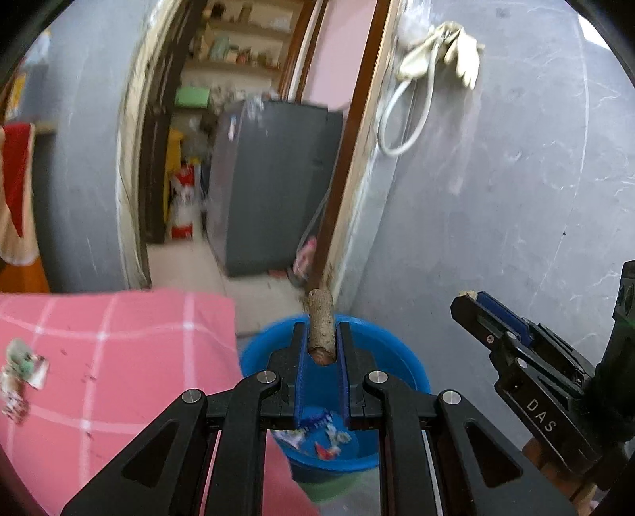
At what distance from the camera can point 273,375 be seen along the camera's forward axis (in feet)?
0.244

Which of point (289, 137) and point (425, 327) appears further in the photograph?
point (289, 137)

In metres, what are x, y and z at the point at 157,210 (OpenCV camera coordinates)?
(-0.937, -0.332, 1.165)

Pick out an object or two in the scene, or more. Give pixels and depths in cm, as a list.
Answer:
- blue bucket (405,359): 34.9 cm
- pink checked cloth (119,341): 17.2 cm
- short brown stick (320,322): 11.2 cm
- grey wall (496,199): 48.2 cm

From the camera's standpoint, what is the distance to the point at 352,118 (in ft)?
2.387

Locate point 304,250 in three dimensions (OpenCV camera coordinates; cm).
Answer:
(-6.6, -8.4, 119.9)

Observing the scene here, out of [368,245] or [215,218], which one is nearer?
[368,245]

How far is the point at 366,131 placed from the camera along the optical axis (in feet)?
2.259

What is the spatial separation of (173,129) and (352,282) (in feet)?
4.355

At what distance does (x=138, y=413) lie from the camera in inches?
4.77

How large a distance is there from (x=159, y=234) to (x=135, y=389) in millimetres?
1393

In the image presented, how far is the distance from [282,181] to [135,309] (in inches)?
35.75

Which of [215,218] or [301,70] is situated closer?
[215,218]

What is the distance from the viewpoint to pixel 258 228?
107.5 cm

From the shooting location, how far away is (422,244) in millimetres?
715

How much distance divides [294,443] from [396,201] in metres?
0.771

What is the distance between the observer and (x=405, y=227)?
2.529 ft

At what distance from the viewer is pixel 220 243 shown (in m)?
1.122
